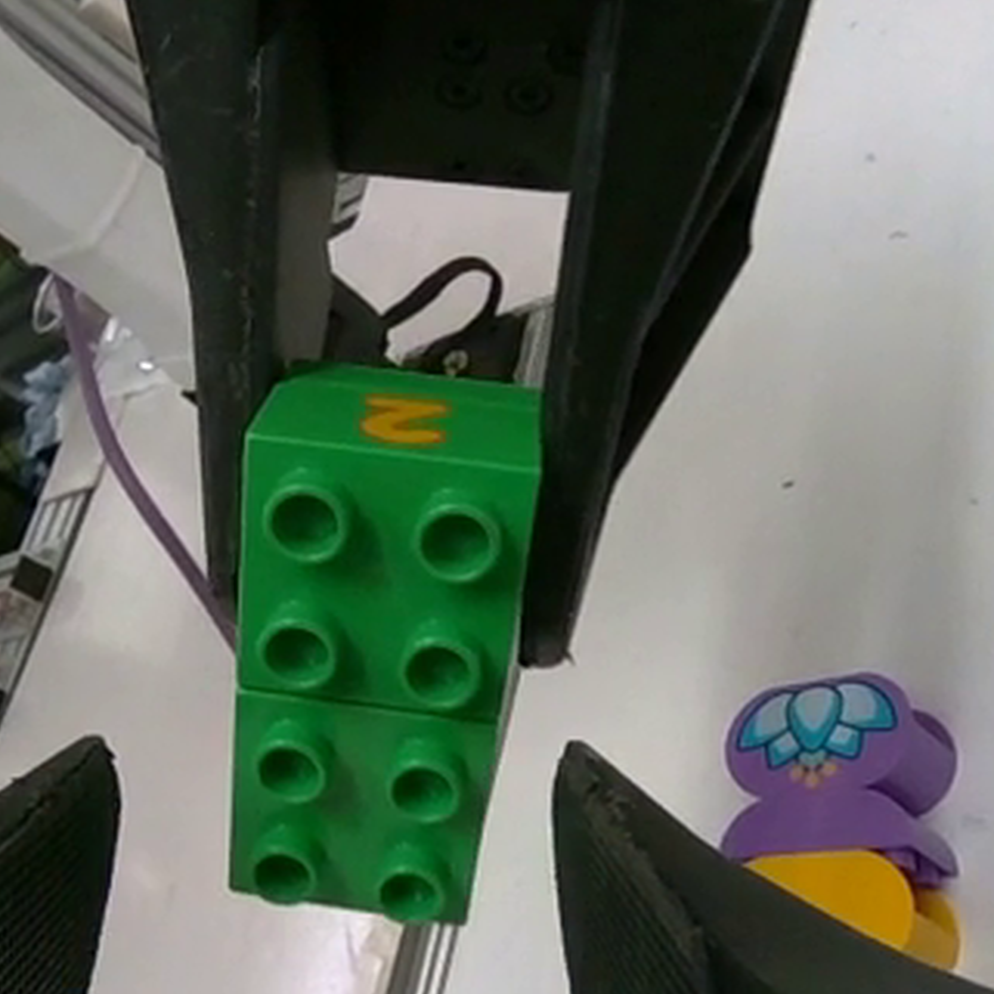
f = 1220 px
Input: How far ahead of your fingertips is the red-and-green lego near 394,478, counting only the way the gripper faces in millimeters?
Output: 12 millimeters
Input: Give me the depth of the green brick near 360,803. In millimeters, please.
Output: 146 millimeters
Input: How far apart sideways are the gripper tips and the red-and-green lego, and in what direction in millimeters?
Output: right by 7 millimeters
